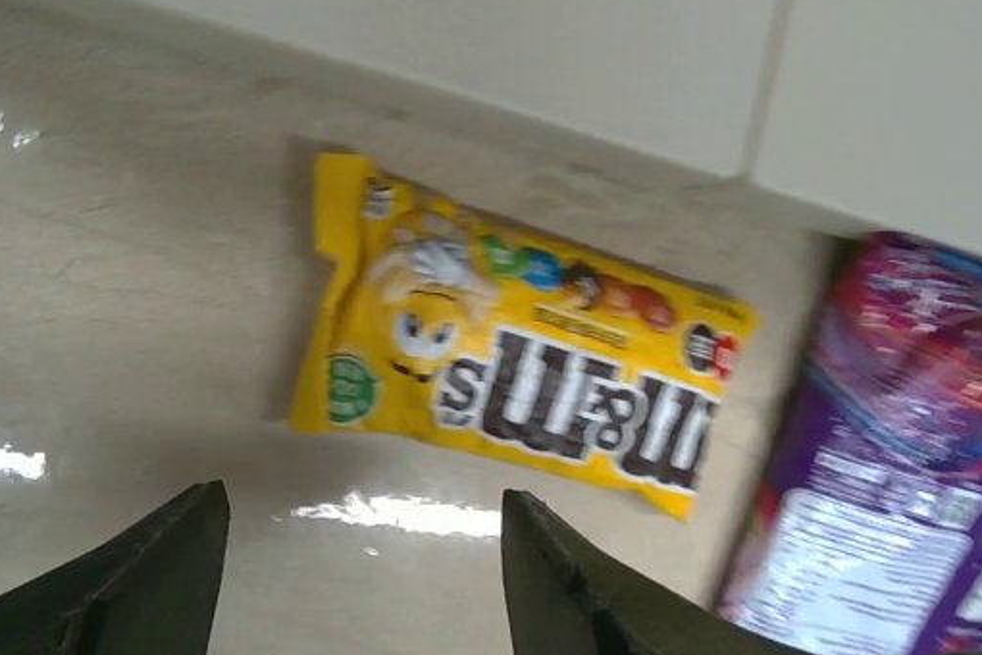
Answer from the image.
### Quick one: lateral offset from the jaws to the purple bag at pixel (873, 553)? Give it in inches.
Right 5.6 in

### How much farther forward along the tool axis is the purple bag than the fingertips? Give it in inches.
0.9 in

